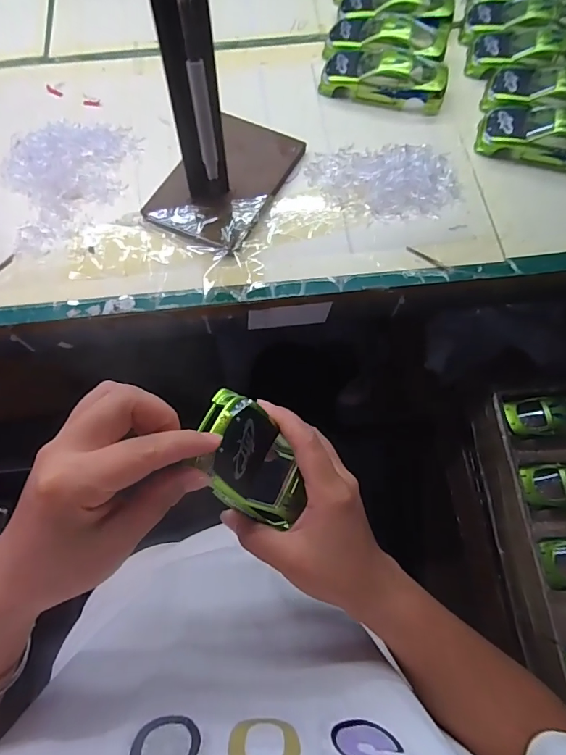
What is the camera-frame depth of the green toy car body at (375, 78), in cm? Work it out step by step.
Opposite edges: (323, 66), (446, 88)
Actual size parallel to the image plane ~ 13.2 cm
Size in the image = sqrt((446 - 323)**2 + (88 - 66)**2) = 125 px
Focal length ~ 430 px
Depth = focal length * actual size / size in the image = 430 * 13.2 / 125 = 45.4 cm
